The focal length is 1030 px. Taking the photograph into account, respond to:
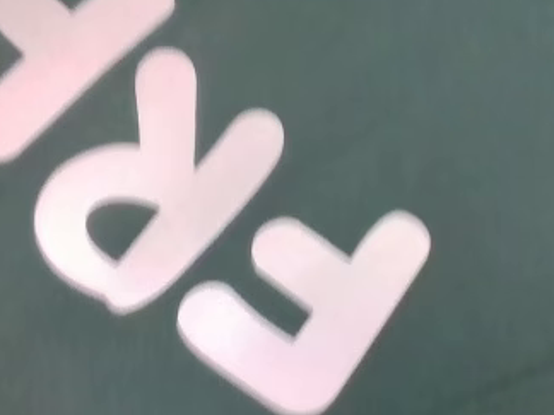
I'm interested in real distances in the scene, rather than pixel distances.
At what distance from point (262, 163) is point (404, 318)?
0.141 ft

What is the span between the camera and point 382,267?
0.681 ft

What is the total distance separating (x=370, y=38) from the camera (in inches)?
8.64

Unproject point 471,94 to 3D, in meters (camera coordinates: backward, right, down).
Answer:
(-0.217, 0.041, -0.024)

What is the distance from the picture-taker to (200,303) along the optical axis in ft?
0.673

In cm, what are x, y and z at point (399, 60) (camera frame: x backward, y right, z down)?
(-21.8, 2.6, -3.1)

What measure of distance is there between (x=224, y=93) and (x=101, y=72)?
2.5 cm

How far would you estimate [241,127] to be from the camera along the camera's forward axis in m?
0.214

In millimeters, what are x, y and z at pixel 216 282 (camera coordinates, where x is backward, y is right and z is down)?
(-206, -12, 15)

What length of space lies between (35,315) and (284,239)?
0.164ft

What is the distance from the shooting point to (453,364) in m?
0.203

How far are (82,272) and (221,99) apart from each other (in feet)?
0.146

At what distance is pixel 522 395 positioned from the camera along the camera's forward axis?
0.202 m

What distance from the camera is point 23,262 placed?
0.206 metres

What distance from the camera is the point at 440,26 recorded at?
0.723ft

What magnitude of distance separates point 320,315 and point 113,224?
0.045m

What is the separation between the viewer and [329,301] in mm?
206
